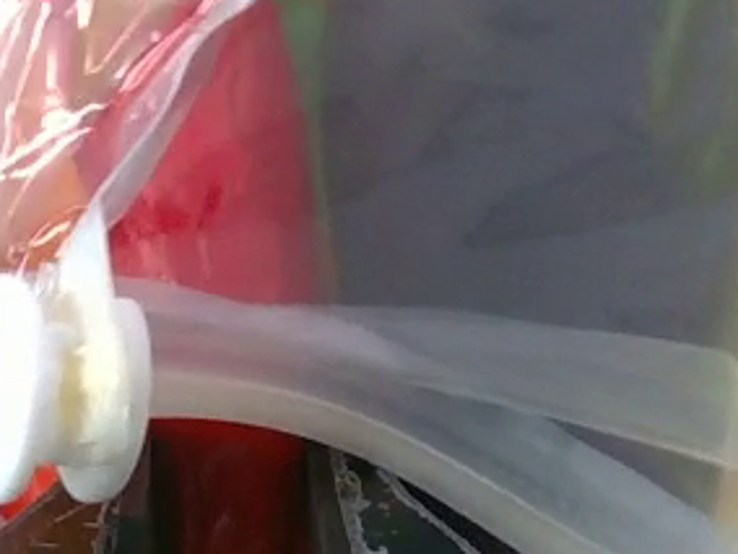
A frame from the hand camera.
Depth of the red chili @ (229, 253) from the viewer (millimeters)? 112 mm
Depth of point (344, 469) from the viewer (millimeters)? 112 mm
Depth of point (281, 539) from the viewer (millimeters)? 118 mm
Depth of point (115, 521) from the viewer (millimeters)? 96 mm
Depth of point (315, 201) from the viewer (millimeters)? 119 mm
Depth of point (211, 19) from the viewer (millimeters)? 108 mm
